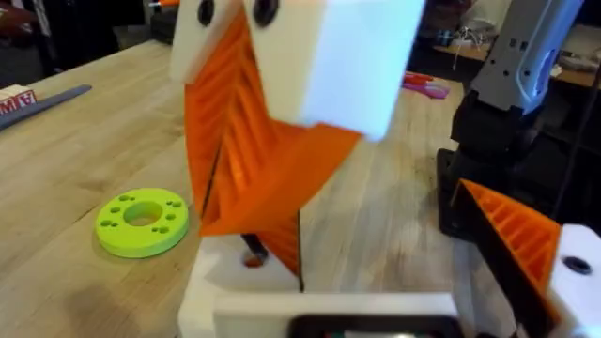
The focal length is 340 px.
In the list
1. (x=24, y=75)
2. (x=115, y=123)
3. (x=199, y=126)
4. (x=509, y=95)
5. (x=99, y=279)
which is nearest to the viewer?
(x=199, y=126)

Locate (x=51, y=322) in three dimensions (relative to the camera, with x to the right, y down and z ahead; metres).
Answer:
(-0.198, 0.121, 0.275)

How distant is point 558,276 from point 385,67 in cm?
6.7

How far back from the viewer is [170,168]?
0.451 metres

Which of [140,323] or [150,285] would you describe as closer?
[140,323]

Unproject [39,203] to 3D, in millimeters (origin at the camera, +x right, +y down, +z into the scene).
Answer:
(-283, 34, 375)

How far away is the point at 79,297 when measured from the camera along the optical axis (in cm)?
29.4

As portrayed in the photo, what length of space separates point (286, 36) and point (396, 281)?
31.7 centimetres

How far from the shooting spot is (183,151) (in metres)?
0.486

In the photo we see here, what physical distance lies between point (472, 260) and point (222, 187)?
0.362 m

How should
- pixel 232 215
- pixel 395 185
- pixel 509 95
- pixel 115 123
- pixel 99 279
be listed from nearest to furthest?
pixel 232 215
pixel 99 279
pixel 509 95
pixel 395 185
pixel 115 123

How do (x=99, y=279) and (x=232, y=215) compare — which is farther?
(x=99, y=279)

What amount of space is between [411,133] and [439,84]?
0.272m

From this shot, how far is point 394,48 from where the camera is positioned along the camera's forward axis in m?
0.092

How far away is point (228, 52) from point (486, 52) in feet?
6.985

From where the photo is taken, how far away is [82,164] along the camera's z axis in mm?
437

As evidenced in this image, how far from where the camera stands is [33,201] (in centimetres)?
37.7

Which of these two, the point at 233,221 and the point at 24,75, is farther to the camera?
the point at 24,75

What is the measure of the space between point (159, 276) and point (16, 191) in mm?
213

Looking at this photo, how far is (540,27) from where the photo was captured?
34.2 cm

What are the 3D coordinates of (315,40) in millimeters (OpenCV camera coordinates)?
(4, -31, 81)

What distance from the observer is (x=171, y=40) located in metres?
0.821

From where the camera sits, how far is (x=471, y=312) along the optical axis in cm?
33.0
